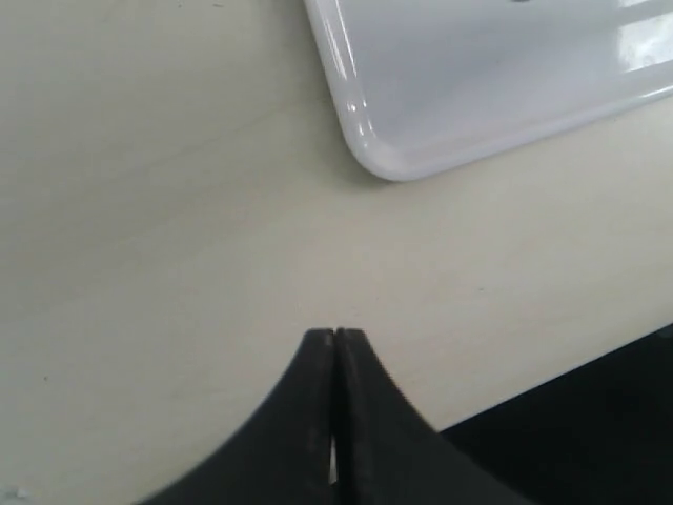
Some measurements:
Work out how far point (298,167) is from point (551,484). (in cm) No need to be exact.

24 centimeters

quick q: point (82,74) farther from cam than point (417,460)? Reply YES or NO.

YES

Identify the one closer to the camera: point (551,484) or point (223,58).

Point (223,58)

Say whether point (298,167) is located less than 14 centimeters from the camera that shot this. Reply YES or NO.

NO

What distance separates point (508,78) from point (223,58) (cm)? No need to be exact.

15 centimeters

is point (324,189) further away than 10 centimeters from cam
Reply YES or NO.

YES

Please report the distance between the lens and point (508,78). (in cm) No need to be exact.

28 centimeters

